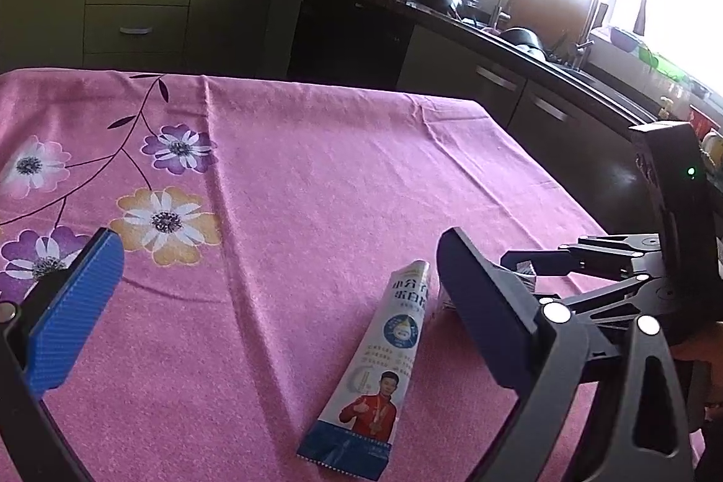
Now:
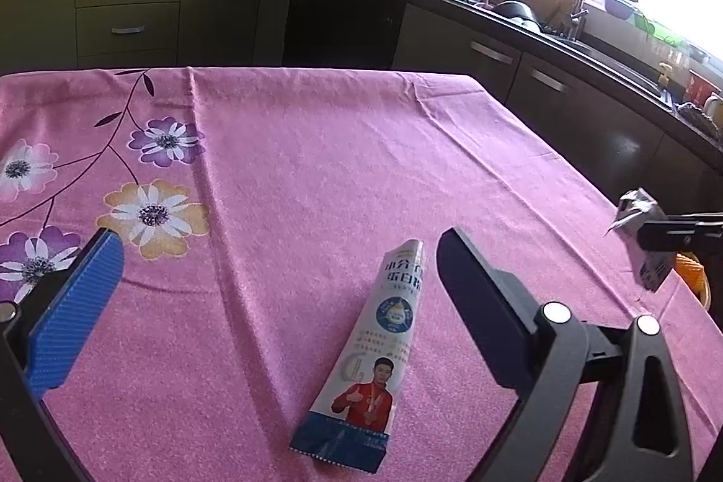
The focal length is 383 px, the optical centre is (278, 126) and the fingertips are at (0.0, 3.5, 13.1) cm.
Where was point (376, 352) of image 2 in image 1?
[382, 366]
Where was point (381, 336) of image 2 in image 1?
[387, 351]
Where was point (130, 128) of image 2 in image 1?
[143, 132]
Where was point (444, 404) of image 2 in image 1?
[442, 418]
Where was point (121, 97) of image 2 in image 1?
[136, 101]
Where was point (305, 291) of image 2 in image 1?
[313, 305]
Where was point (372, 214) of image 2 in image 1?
[378, 234]
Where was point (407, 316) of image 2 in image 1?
[413, 332]
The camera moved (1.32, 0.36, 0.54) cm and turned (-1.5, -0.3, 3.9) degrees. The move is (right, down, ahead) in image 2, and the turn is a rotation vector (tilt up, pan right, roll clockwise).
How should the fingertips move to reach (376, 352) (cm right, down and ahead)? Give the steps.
Match in image 1: (382, 366)
Lens distortion: too large to triangulate
Depth ~ 14.6 cm
Right of the camera ~ 4.4 cm
Down from the camera ~ 10.2 cm
From the fingertips = (right, down, depth) - fingertips = (4.4, 10.2, 14.6) - (0.0, 3.5, 13.1) = (4.4, 6.7, 1.5) cm
Is that point where the fingertips would close? no
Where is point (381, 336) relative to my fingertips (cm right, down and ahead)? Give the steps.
Match in image 1: (387, 351)
Lens distortion: too large to triangulate
Depth ~ 15.2 cm
Right of the camera ~ 4.7 cm
Down from the camera ~ 9.6 cm
From the fingertips = (right, down, depth) - fingertips = (4.7, 9.6, 15.2) - (0.0, 3.5, 13.1) = (4.7, 6.1, 2.1) cm
Is that point where the fingertips would close? no
